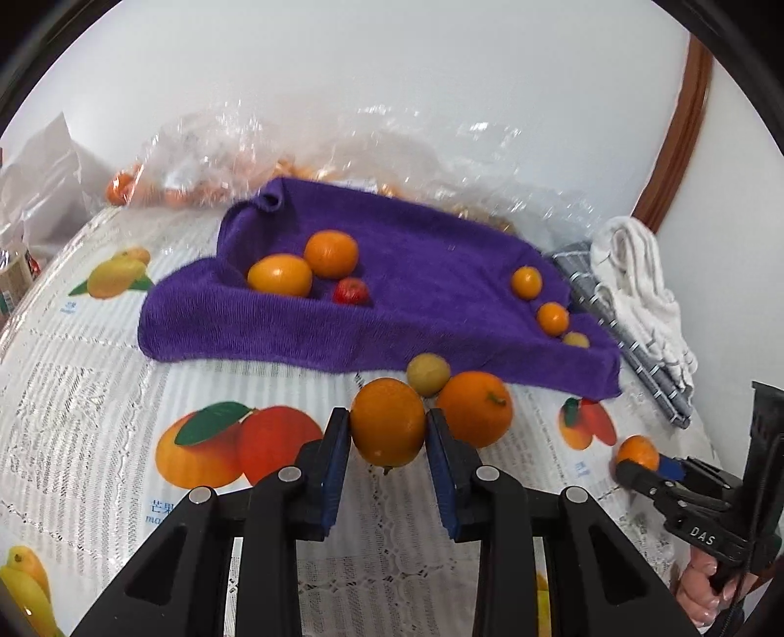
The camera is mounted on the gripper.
> The pale fruit @ x=428, y=372 remains still. In the picture, must the smooth orange @ x=330, y=251 travel down or up to get to it?
down
> Left or right: which way does the purple towel @ x=436, y=273 travel to reach the oval orange fruit @ x=287, y=275 in this shot?
left
> Imagine sliding the small red fruit @ x=352, y=290 to where the pale fruit @ x=428, y=372 is: how far left/right, up/down and forward/back does it go, by the camera's axes? In m, please. Use signs: + is right and down and forward.
[0.045, 0.049, -0.029]
> Which way in the image, up or down, should the robot move the pale fruit @ x=428, y=372 to put it at the purple towel @ x=436, y=273?
up
> The oval orange fruit @ x=287, y=275 is staying where it is; to get the purple towel @ x=436, y=273 there, must it go farther from the camera or closer to it?
closer
> is the smooth orange @ x=330, y=251 less than 0.1 metres across
(Y/N)
Y.
> In the image, going from the oval orange fruit @ x=287, y=275 to the pale fruit @ x=428, y=372, is the direction up or down?
down
